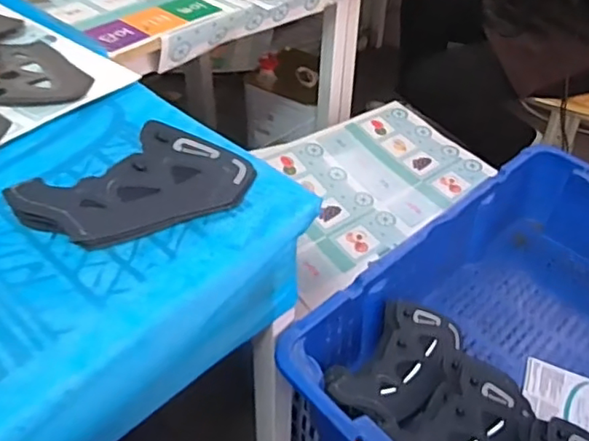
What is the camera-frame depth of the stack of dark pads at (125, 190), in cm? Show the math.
Edges: (18, 222), (234, 153)
Real size across the line of sight ≈ 22.5 cm
Size in the image = √((234 − 18)² + (222 − 153)²) = 227 px
Focal length ≈ 580 px
Distance from the camera = focal length × real size / size in the image = 580 × 22.5 / 227 = 57.5 cm
